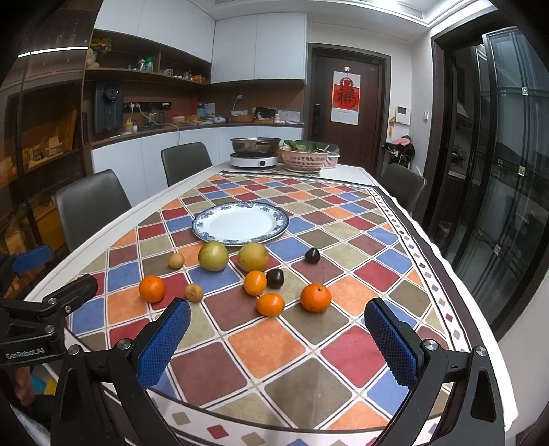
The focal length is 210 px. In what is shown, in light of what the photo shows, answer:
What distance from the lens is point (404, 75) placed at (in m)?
1.58

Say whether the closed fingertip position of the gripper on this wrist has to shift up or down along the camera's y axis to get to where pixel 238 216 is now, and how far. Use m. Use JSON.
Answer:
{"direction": "up", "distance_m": 0.083}

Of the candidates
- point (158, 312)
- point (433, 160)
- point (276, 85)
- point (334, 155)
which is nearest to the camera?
point (158, 312)

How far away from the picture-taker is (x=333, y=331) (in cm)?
23.8

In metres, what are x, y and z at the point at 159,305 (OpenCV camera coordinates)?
(-0.168, 0.098, 0.255)

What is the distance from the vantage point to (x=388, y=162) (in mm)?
2065

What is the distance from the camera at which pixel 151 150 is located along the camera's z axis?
3.691 ft

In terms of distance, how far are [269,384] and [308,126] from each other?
246.8 cm

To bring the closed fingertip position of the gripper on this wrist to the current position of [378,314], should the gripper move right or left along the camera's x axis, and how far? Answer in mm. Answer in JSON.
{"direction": "right", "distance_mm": 48}

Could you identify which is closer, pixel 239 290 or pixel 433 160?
pixel 239 290

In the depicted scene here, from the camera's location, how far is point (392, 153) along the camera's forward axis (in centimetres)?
188.3

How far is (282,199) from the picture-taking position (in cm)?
63.1

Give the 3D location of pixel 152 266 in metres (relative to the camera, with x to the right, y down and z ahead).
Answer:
(-0.222, 0.054, 0.327)

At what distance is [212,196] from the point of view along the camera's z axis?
0.64 metres

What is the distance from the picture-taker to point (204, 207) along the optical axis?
0.56 meters

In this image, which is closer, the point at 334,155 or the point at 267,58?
the point at 334,155

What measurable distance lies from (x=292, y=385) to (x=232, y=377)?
63 millimetres

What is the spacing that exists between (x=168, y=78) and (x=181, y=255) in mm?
1917

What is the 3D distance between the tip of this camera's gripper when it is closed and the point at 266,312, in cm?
13.1

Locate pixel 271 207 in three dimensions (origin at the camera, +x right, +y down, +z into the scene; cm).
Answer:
(-1.6, -7.5, 53.8)

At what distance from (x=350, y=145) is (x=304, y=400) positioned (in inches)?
103.38

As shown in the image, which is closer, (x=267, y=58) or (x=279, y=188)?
(x=279, y=188)

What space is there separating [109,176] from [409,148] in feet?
8.22

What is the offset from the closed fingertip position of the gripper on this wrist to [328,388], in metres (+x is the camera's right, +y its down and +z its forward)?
(0.051, 0.119, 0.042)

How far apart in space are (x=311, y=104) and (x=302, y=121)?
0.880 feet

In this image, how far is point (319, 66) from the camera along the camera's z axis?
188.1 cm

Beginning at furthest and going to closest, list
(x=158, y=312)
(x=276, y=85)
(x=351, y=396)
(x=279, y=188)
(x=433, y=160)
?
(x=276, y=85) > (x=433, y=160) > (x=279, y=188) > (x=158, y=312) > (x=351, y=396)
